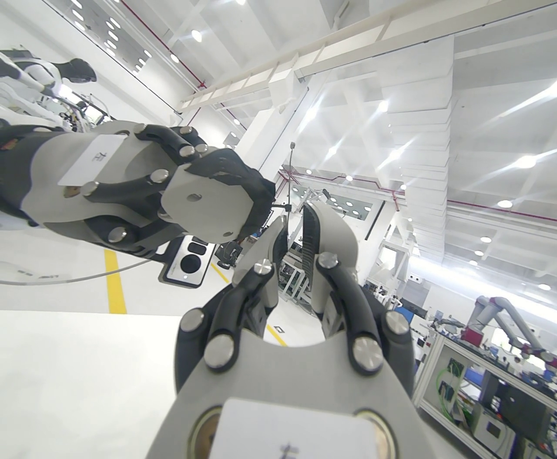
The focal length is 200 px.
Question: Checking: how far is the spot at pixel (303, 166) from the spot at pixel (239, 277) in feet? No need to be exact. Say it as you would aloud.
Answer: twenty-five feet

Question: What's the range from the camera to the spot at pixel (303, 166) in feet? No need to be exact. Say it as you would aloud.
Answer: twenty-four feet

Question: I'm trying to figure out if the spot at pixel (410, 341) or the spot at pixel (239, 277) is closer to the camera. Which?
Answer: the spot at pixel (410, 341)

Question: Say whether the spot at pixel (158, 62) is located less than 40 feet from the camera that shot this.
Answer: yes

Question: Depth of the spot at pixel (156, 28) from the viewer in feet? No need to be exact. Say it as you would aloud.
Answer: eighteen feet

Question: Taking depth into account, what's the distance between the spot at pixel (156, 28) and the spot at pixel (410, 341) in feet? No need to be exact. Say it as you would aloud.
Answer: twenty-eight feet

